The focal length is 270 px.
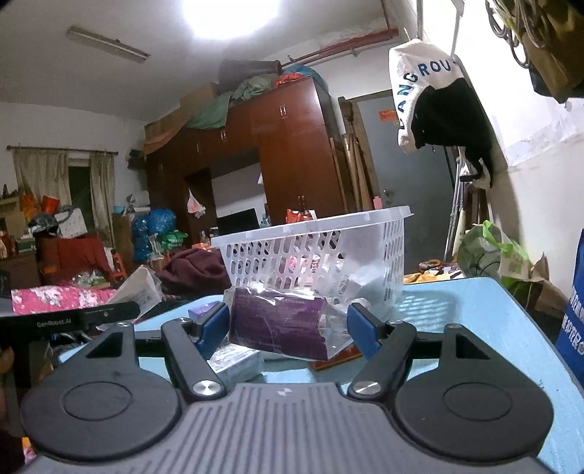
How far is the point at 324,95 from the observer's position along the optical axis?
2618mm

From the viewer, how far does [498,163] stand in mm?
950

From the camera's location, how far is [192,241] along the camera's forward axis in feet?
10.819

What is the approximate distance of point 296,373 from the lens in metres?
0.221

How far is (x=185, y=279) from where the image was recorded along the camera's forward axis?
1112mm

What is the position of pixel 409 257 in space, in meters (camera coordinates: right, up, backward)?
(1.197, -0.140, -2.540)

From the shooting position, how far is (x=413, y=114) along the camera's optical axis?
1025mm

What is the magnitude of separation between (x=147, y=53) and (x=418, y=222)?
11.877ft

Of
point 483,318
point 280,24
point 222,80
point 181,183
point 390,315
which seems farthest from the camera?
point 181,183

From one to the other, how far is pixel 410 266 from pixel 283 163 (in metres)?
1.640

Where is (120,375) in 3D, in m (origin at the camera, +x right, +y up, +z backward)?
(-0.042, -0.033, -0.052)

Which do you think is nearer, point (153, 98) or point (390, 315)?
point (390, 315)

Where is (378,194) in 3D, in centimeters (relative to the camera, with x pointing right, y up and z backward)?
(90.0, 50.6, -263.5)

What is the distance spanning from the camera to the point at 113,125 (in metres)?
3.377

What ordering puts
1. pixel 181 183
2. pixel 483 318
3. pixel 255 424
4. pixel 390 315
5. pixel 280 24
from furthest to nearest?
pixel 181 183, pixel 280 24, pixel 390 315, pixel 483 318, pixel 255 424

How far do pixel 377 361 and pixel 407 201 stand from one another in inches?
106.98

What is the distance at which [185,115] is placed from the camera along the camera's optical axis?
10.229 ft

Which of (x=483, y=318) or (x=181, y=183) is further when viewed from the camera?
(x=181, y=183)

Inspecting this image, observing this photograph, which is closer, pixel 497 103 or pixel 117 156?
pixel 497 103

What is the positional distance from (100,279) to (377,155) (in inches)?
130.74

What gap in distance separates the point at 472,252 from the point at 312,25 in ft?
10.036

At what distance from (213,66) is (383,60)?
7.020 feet

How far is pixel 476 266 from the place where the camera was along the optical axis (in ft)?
2.733
